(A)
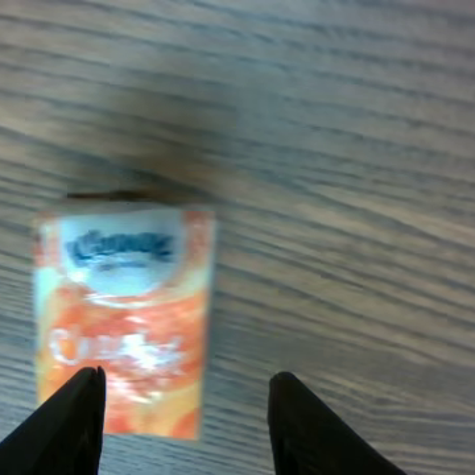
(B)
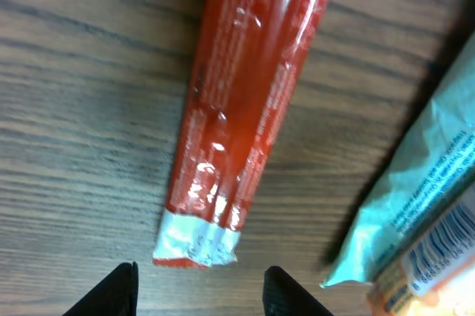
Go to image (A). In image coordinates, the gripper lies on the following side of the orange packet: right.
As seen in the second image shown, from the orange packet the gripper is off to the left.
